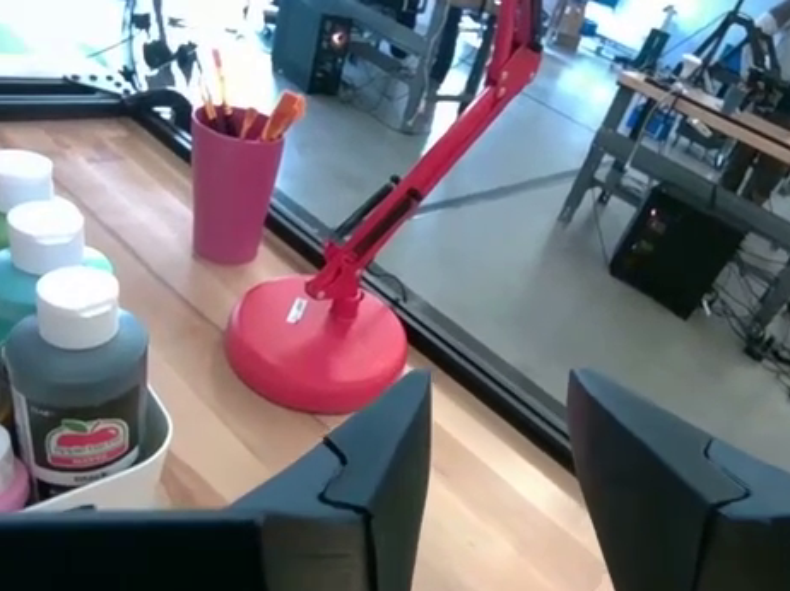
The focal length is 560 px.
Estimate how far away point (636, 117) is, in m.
2.92
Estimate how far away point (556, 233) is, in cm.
294.0
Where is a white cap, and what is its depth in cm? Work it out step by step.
Position in the image: (76, 289)
Opposite edges: (77, 265), (77, 349)
Apparent size = 349 - 265 = 84 px
Physical size: about 3.3 cm
Depth = focal length * physical size / apparent size = 560 * 3.3 / 84 = 22.0 cm
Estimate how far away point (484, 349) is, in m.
1.97
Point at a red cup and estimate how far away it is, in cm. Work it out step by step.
Position in the image: (235, 163)
Opposite edges: (194, 186), (272, 186)
Apparent size = 272 - 194 = 78 px
Physical size: about 6.6 cm
Depth = focal length * physical size / apparent size = 560 * 6.6 / 78 = 47.4 cm
